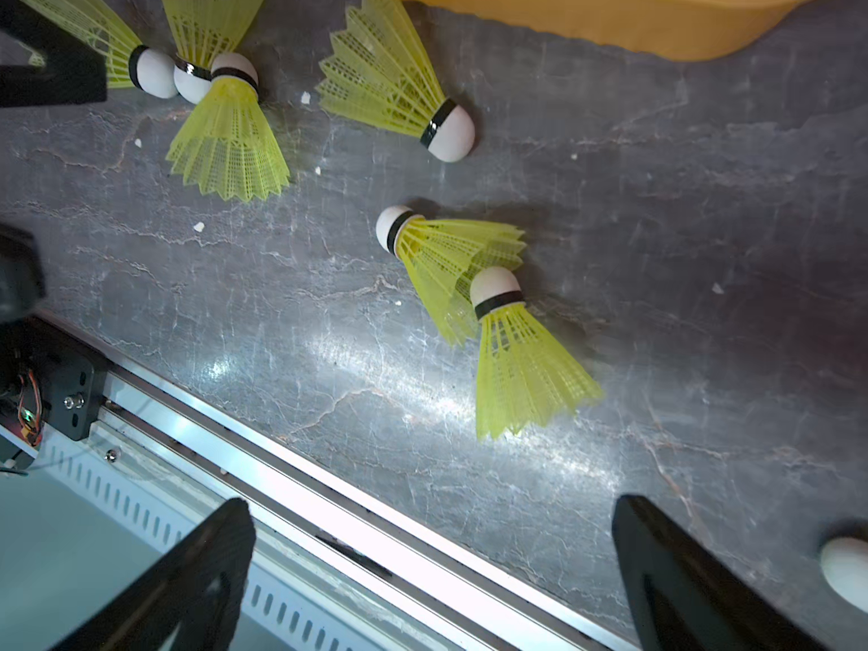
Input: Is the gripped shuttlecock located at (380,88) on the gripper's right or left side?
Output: Left.
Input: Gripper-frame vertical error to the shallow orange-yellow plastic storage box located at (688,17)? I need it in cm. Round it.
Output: Up 11 centimeters.
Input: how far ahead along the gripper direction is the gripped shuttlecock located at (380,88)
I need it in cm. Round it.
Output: 15 centimeters.
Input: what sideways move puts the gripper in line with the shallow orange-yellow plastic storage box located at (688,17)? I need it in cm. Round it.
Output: Right 10 centimeters.
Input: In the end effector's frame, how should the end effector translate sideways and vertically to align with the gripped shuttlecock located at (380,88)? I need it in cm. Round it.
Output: Left 3 centimeters, up 9 centimeters.
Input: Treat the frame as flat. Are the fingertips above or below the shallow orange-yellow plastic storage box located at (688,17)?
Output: Below.
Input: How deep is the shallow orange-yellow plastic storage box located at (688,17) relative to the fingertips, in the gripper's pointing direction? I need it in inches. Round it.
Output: 4 inches.
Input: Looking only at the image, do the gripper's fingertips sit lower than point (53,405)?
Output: Yes.
